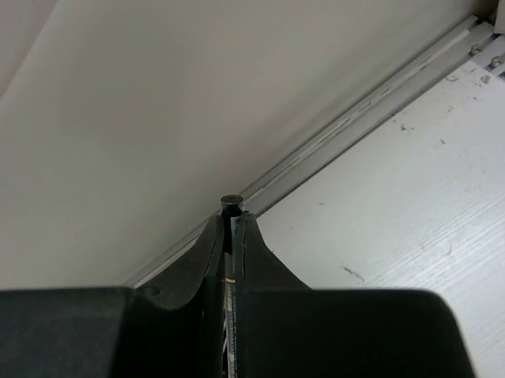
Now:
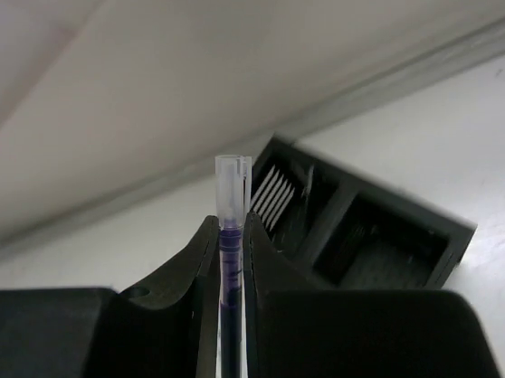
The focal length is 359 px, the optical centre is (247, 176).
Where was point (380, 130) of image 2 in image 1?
[309, 208]
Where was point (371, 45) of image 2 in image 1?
[276, 128]
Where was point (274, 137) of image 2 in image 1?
hidden
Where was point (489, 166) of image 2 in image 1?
[422, 225]
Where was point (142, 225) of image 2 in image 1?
hidden
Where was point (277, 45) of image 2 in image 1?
[179, 155]
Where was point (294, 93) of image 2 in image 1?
[214, 189]
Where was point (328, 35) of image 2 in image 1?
[228, 132]
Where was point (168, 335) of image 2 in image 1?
on the gripper
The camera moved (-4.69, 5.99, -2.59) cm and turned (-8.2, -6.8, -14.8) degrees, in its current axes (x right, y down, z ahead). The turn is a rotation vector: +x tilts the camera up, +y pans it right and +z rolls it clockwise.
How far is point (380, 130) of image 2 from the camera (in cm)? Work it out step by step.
Match in image 1: (309, 208)
Lens distortion: small
Corrected for the turn = (309, 208) rotated by (8.2, 6.8, 14.8) degrees = (349, 178)
Disparity in y = 178 - 130 = 48 px
Pixels from centre = 178 - 176 = 2 px
Depth = (focal length × move down - pixels from centre × move ahead) / disparity = (359 × 5.99 - 2 × (-2.59)) / 48 = (2150.41 - (-5.18)) / 48 = 2155.59 / 48 = 44.9 cm
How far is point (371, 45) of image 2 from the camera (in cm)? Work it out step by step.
Match in image 1: (276, 128)
Lens distortion: small
Corrected for the turn = (276, 128) rotated by (8.2, 6.8, 14.8) degrees = (339, 89)
Disparity in y = 89 - 45 = 44 px
Pixels from centre = 89 - 176 = -87 px
Depth = (focal length × move down - pixels from centre × move ahead) / disparity = (359 × 5.99 - (-87) × (-2.59)) / 44 = (2150.41 - 225.33) / 44 = 1925.08 / 44 = 43.8 cm
